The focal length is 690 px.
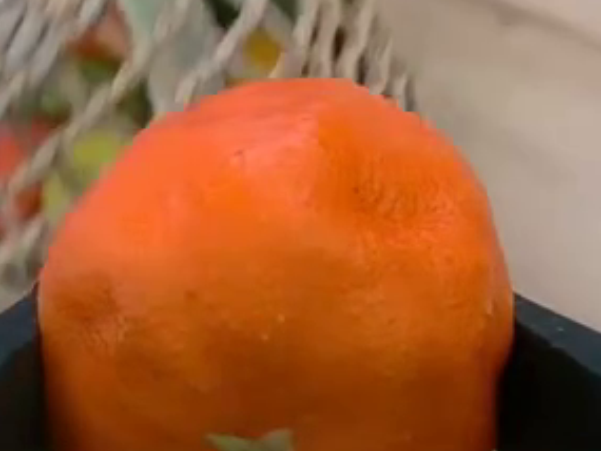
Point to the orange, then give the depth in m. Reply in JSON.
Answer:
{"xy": [270, 304], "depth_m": 0.076}

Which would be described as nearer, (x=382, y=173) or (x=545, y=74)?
(x=382, y=173)

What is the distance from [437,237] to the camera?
8.3cm

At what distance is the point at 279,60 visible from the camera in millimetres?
242

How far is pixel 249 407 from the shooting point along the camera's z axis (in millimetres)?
77

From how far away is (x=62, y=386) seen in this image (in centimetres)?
8.3

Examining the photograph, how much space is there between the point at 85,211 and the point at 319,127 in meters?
0.032

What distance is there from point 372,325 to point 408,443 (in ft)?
0.048

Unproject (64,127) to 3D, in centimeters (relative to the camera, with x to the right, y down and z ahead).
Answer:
(-7.8, -3.2, 21.7)

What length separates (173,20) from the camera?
0.739 feet

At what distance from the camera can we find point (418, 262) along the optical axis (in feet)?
0.264

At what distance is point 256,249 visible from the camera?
0.076 meters

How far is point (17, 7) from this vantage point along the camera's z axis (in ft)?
0.676

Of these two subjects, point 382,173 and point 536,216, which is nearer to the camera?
point 382,173

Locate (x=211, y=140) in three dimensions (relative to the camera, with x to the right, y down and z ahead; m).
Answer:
(-0.011, -0.011, 0.083)

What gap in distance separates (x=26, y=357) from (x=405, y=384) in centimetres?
4.4

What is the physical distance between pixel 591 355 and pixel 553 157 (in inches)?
11.11
